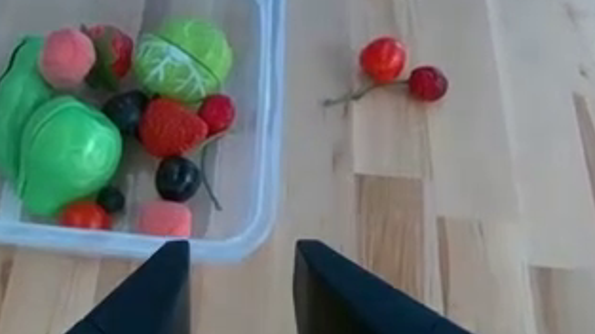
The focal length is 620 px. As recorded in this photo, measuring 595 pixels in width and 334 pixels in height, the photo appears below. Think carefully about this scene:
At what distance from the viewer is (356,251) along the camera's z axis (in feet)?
1.112

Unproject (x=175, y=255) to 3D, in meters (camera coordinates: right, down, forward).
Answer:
(-0.020, 0.014, 0.097)

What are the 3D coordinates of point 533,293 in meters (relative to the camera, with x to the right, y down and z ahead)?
(0.120, 0.066, 0.348)

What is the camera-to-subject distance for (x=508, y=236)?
36.0 centimetres

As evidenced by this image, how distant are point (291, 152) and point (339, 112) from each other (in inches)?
1.61

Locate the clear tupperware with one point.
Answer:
[90,97]

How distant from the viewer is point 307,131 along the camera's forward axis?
367 mm

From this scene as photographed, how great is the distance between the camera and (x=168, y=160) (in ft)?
1.056

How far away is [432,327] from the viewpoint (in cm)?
7.5

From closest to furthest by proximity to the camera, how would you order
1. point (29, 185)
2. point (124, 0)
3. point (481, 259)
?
1. point (29, 185)
2. point (481, 259)
3. point (124, 0)

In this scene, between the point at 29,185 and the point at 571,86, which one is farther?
the point at 571,86

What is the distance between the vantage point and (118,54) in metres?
0.335

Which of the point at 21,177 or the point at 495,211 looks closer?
the point at 21,177

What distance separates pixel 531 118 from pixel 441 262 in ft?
0.379

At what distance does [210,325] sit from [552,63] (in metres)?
0.275

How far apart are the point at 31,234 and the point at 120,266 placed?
0.058 meters

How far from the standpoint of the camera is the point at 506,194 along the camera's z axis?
14.65 inches

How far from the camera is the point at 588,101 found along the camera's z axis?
41.4 centimetres
